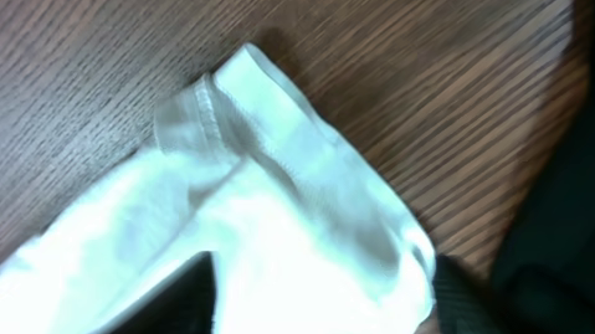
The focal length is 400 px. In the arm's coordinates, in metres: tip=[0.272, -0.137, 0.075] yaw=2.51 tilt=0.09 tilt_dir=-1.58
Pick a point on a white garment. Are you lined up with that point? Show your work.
White garment: at (251, 186)
Going straight down, the gripper lands at: (344, 138)
Offset right in the image ≈ -0.035 m
Offset up in the image ≈ -0.013 m
Image right, in the arm's axes = (cos(yaw), sin(yaw)) = (cos(2.51), sin(2.51)) = (-0.807, 0.590)
Image up, in the arm's axes = (-sin(yaw), cos(yaw)) = (-0.590, -0.807)
Move = offset right * image right + offset up * image up = -0.035 * (-0.807, 0.590) + (-0.013) * (-0.590, -0.807) = (0.036, -0.010) m
Goal = tip + move = (0.272, -0.137) + (0.036, -0.010) = (0.308, -0.147) m
Distance to move = sqrt(0.036^2 + (-0.010)^2) = 0.037 m
Lined up (within 0.02 m)? 0.037 >= 0.02, so no
